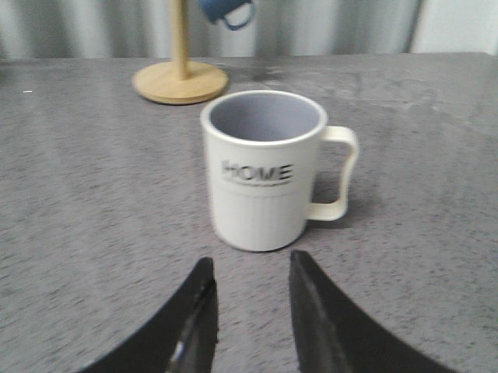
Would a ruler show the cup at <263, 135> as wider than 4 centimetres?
Yes
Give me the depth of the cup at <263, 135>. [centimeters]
30.4 centimetres
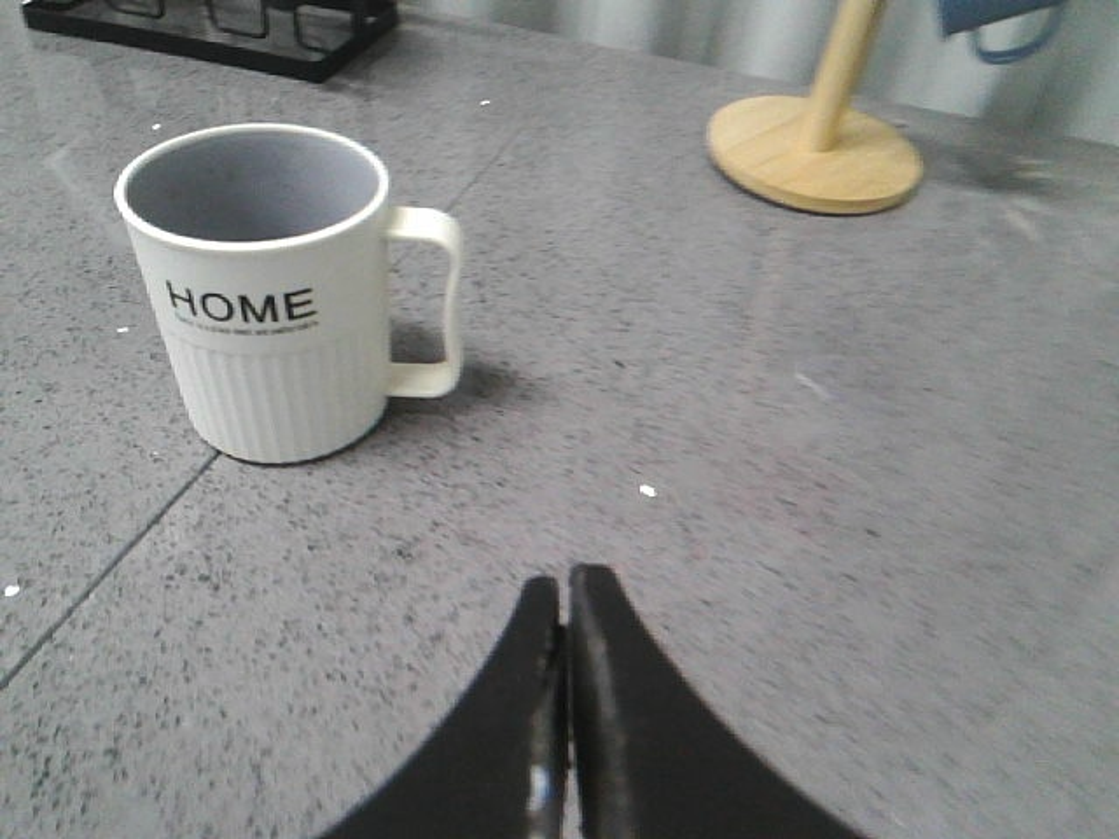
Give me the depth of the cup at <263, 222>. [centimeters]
31.6 centimetres
